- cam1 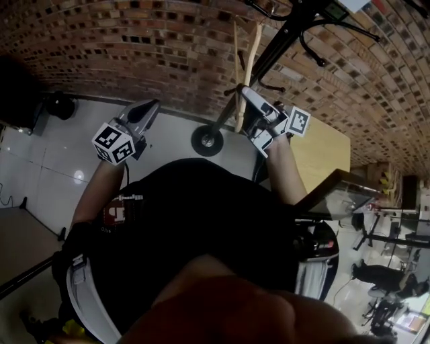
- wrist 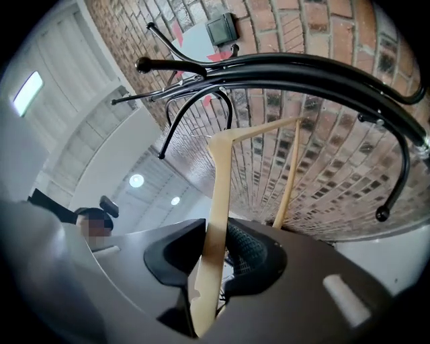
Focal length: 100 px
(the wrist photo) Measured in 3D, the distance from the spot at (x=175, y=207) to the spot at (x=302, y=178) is 6170 millimetres.
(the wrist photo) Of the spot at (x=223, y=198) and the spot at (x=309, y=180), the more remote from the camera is the spot at (x=309, y=180).
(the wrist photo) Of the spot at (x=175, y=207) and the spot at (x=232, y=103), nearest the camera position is the spot at (x=232, y=103).
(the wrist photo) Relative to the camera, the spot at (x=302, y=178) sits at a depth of 452 millimetres.
